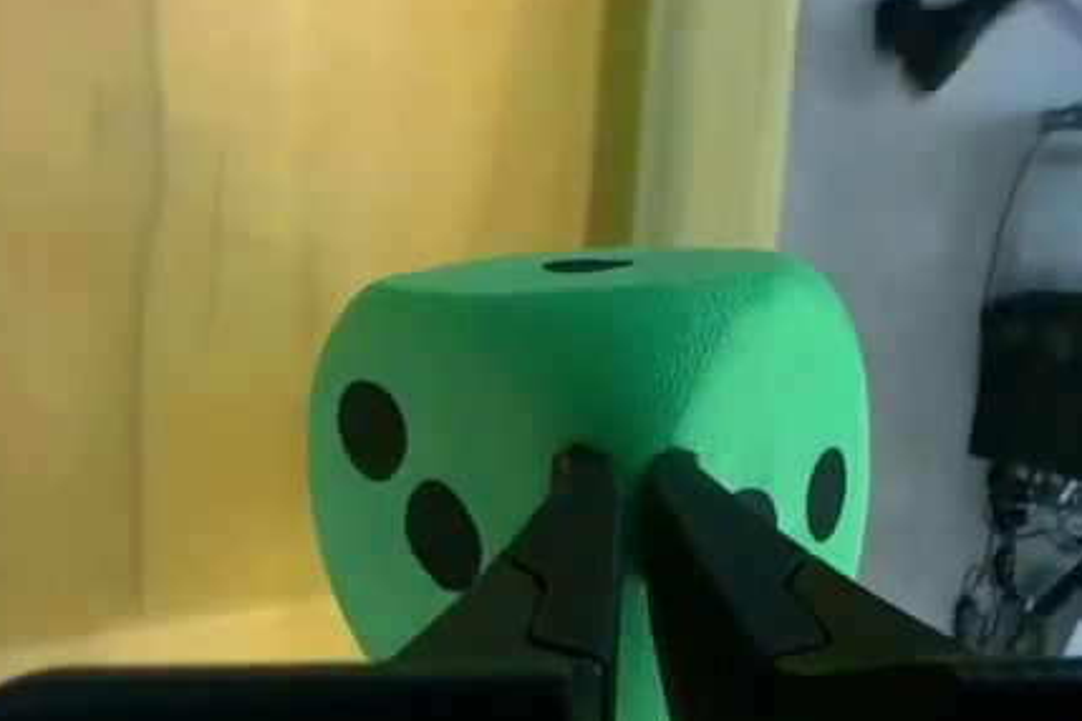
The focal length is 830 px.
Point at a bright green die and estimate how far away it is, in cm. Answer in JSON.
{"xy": [626, 351], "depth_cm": 11.0}
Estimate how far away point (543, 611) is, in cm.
6.6
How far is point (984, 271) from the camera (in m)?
2.364
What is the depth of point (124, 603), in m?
0.185
